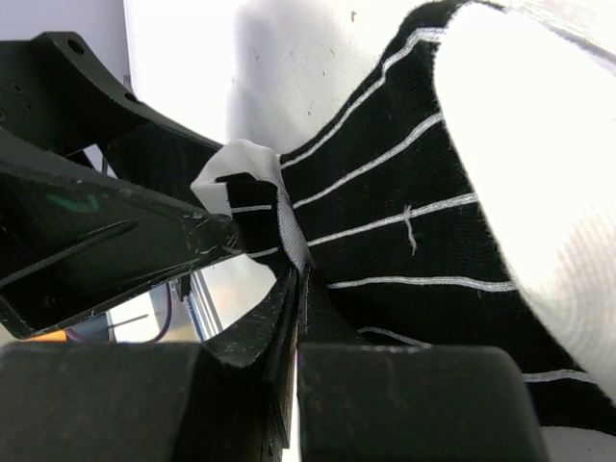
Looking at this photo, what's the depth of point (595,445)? 2.9 inches
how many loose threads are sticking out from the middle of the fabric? just one
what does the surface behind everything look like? it's a plain white surface with a few small dark specks on it.
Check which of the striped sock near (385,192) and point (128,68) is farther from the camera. point (128,68)
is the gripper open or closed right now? it's closed, with the tips pinching some fabric.
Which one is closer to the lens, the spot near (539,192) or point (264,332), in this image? the spot near (539,192)
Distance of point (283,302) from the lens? 4.1 inches
